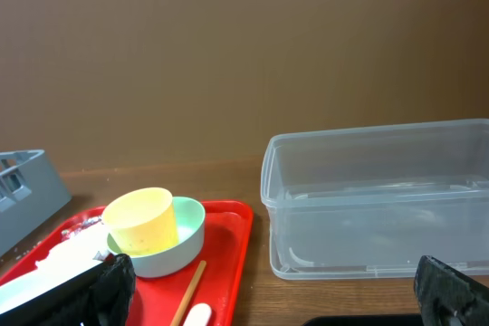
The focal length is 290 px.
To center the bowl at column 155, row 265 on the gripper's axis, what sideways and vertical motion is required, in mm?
132mm left; 166mm down
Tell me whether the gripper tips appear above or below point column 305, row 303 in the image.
above
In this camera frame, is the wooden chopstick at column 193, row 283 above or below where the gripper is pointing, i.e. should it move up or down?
down
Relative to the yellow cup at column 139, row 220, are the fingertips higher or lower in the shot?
lower
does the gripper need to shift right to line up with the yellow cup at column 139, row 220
no
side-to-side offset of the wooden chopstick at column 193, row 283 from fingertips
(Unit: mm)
91mm left
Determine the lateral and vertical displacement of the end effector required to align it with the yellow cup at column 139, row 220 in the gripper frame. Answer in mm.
153mm left; 124mm down
